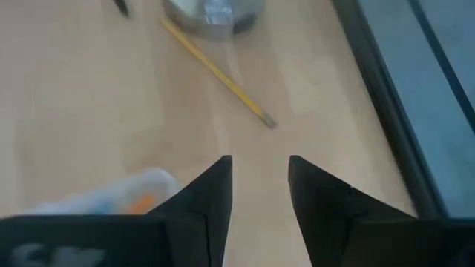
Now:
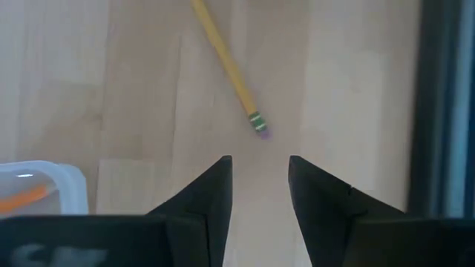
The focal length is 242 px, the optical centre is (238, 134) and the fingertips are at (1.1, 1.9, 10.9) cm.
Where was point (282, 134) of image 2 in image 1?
[286, 129]
